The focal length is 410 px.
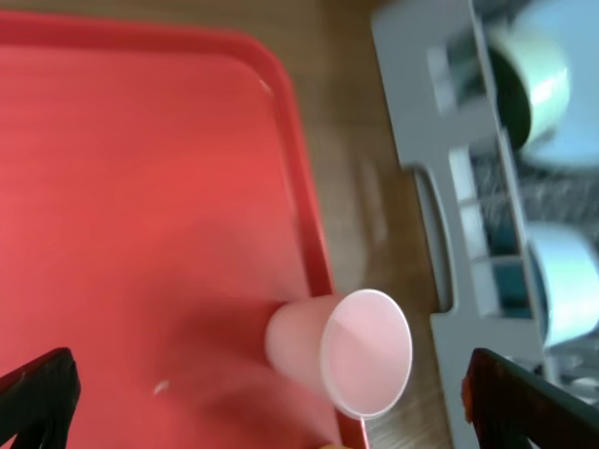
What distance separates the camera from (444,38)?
36.4cm

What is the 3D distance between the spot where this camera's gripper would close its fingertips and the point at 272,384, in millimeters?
227

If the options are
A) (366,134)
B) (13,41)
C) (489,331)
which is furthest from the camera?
(366,134)

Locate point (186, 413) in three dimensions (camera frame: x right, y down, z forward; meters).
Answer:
(-0.076, 0.127, 0.266)

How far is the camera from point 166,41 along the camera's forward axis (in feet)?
0.931

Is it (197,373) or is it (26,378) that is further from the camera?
(197,373)

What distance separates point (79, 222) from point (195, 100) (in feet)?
0.402

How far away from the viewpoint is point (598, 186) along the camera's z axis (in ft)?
1.621

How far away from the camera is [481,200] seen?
361mm

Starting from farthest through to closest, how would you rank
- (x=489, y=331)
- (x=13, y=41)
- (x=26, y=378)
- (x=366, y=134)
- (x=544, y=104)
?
(x=366, y=134), (x=489, y=331), (x=544, y=104), (x=13, y=41), (x=26, y=378)

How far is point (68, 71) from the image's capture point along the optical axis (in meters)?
0.251

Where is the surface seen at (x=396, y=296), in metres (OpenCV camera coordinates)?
(0.092, 0.069, 0.393)

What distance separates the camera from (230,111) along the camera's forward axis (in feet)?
1.032

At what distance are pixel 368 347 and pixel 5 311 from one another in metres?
0.226

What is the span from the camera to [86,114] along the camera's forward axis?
0.255 metres

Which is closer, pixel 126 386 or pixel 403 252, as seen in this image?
pixel 126 386

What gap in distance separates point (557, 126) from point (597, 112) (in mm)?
35

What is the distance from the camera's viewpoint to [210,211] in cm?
29.5

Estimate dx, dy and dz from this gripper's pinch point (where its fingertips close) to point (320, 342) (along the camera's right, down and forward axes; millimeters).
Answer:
(18, 34, 139)

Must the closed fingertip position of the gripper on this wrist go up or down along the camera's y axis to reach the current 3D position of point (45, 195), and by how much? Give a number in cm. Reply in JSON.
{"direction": "up", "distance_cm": 5.2}

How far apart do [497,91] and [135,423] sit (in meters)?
0.371

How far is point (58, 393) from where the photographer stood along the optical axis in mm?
84

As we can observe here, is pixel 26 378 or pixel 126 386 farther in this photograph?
pixel 126 386

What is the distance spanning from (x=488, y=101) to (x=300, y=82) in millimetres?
159

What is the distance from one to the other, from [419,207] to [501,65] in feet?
0.492

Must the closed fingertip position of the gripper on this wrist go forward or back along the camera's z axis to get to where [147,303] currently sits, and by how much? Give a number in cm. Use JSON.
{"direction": "forward", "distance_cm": 16.6}

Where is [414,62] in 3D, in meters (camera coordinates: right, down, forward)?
(0.109, -0.153, 0.390)
